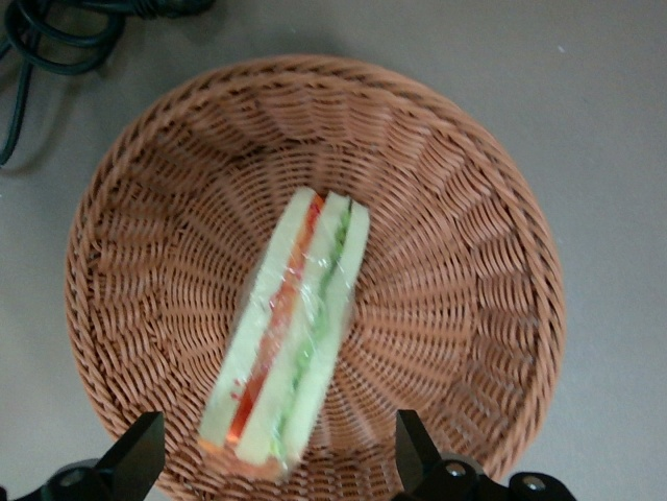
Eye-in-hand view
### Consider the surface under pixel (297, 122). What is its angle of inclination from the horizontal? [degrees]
Around 58 deg

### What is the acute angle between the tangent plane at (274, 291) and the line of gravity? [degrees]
Around 42 deg

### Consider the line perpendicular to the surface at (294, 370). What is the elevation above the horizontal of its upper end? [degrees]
Around 45 deg

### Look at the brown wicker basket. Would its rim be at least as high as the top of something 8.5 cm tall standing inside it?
No

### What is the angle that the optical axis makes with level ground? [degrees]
Around 78 deg

